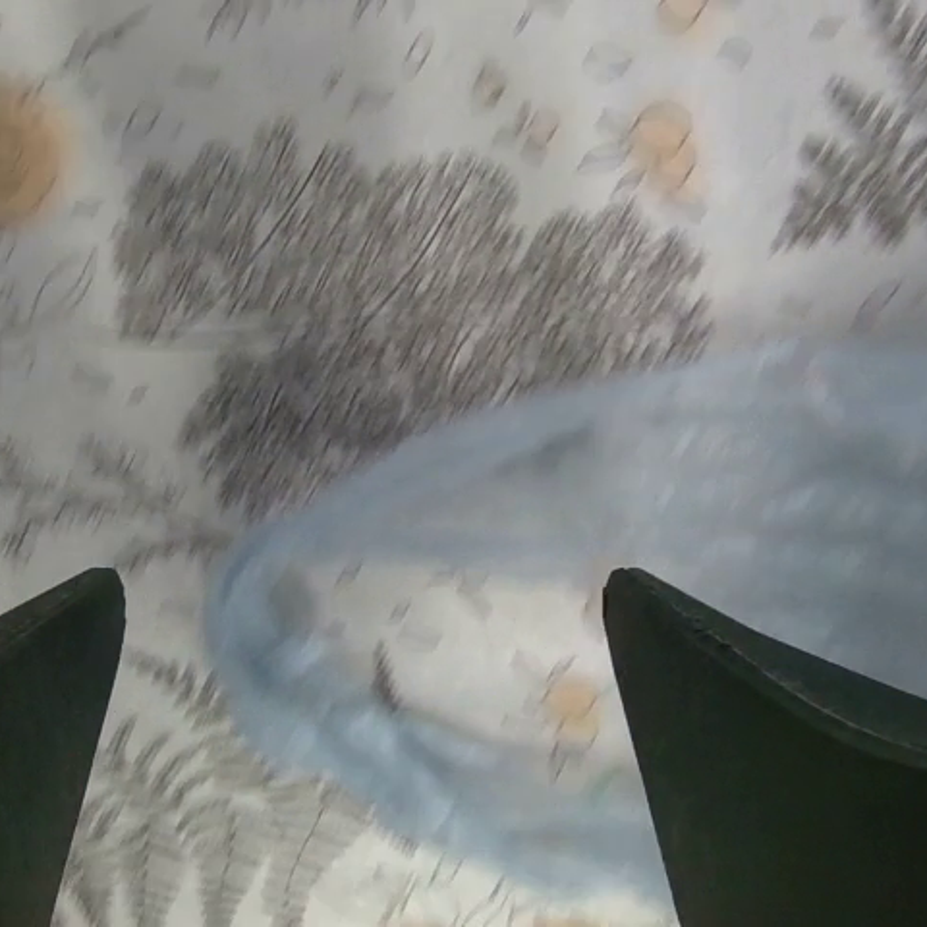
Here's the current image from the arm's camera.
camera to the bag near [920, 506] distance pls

~19.0 cm.

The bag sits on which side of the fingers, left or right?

Right.

